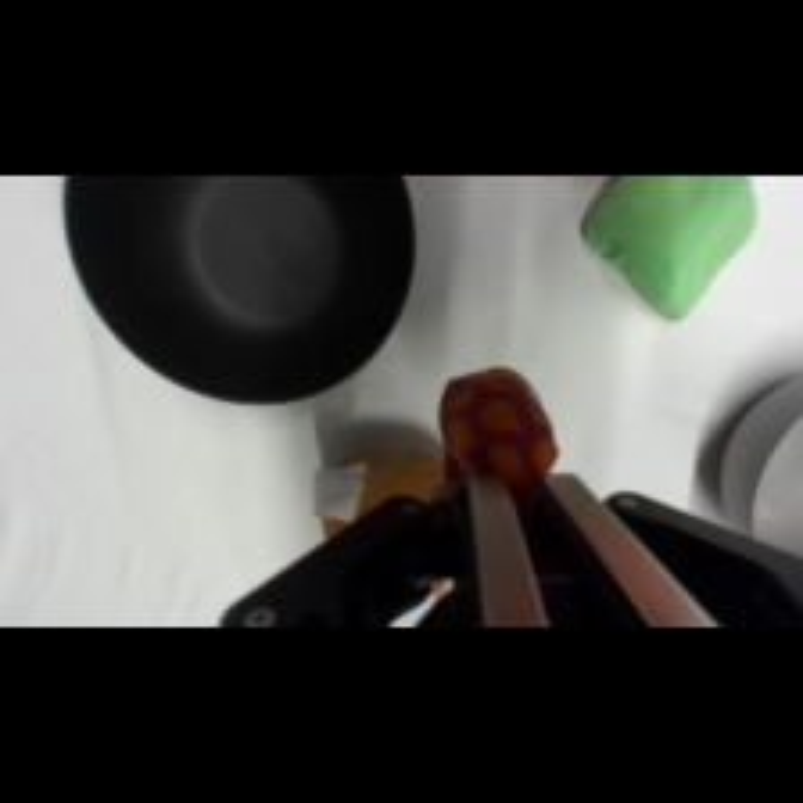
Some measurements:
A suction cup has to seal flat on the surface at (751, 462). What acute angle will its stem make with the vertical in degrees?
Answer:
78
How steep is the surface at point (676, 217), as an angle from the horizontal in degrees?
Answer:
24
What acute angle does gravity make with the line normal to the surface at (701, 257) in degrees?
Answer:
31
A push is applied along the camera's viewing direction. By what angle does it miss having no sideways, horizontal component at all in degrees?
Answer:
16
